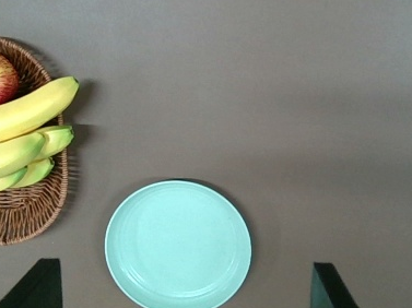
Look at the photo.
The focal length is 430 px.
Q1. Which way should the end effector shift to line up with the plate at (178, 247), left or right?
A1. left

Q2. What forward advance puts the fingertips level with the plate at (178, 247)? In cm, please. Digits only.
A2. 41.7

